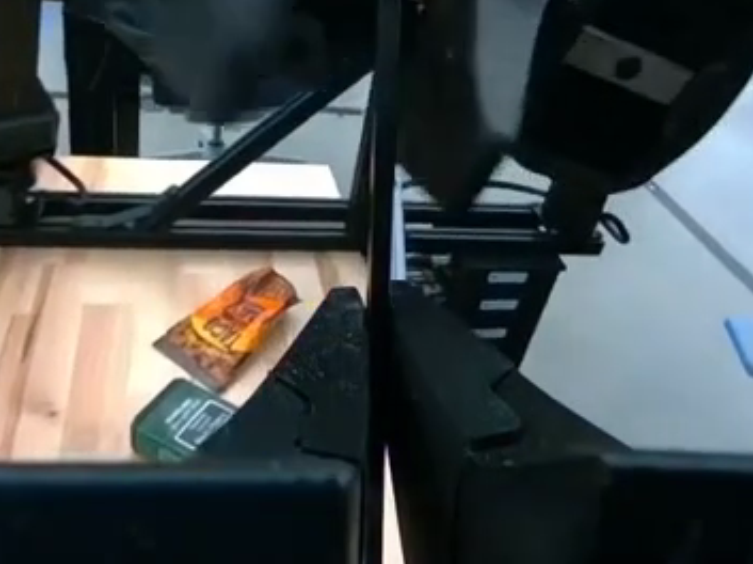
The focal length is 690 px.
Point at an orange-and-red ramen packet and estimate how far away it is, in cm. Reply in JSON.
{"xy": [214, 338], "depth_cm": 58.1}
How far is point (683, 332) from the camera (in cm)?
199.3
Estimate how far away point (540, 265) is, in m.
0.77
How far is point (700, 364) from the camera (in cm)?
188.2
